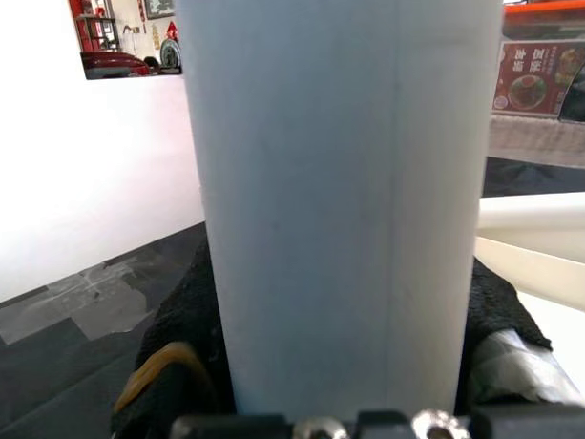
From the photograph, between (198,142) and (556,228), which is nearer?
(198,142)

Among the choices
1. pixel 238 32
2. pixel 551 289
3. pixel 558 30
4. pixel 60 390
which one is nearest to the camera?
pixel 238 32

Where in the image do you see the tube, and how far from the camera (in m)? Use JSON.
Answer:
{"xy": [338, 198], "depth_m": 0.056}

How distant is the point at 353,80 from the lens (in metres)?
0.05

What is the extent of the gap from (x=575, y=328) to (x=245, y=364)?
0.834 ft

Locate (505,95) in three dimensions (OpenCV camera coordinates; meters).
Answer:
(0.549, -0.319, 0.993)

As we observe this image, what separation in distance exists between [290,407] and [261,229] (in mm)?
29

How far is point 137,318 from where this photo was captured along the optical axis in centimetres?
25.7

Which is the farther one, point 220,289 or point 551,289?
point 551,289

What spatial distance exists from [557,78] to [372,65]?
3.626 feet

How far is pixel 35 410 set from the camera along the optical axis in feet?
0.62

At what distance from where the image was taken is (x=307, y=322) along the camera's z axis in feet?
0.20

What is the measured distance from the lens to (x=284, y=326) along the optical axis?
6.1 centimetres

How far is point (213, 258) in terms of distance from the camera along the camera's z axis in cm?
6.3

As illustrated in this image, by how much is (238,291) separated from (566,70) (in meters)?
1.11

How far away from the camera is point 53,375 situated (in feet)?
0.69

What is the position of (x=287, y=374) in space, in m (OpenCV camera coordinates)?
(-0.001, 0.024, 0.061)

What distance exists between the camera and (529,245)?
29.7 centimetres
